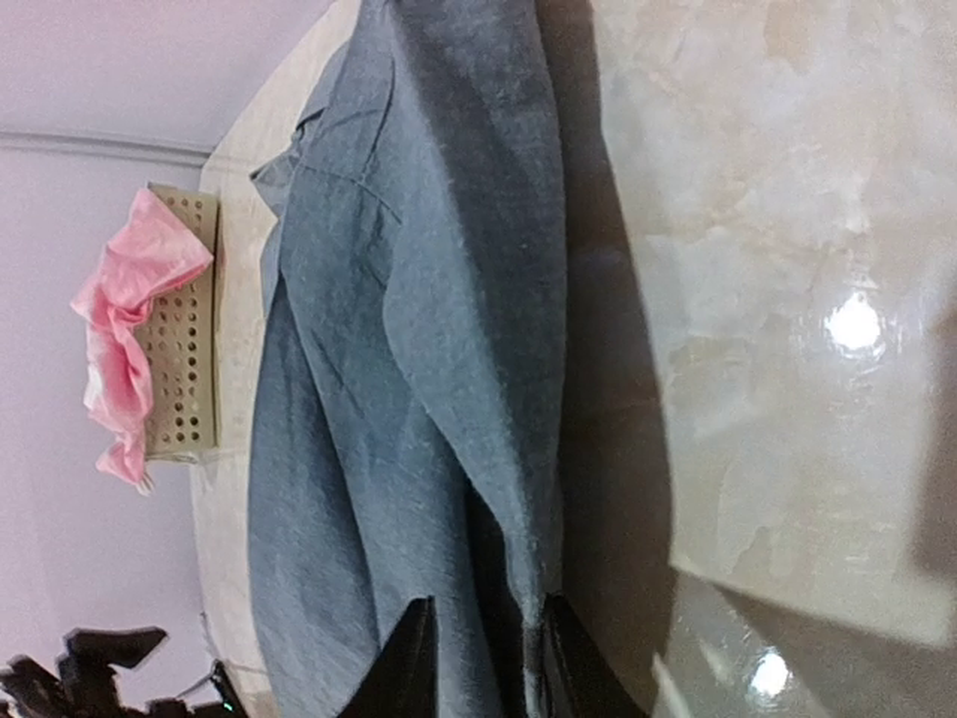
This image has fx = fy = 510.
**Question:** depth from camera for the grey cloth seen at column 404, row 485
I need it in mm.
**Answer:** 142

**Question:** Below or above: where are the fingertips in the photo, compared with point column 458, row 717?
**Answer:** above

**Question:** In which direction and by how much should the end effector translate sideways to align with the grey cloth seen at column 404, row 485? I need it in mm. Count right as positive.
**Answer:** -23

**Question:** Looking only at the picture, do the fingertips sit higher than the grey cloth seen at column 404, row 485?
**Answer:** no

